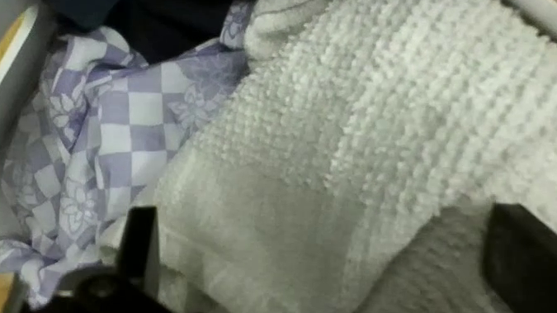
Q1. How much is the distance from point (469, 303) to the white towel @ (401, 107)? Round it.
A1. 5cm

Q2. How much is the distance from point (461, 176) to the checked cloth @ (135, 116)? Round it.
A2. 14cm

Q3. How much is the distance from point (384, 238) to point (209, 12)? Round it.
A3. 15cm

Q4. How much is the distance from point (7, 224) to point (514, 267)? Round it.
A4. 30cm

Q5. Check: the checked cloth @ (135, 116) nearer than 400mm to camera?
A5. yes

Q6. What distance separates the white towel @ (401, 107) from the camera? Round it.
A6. 17cm

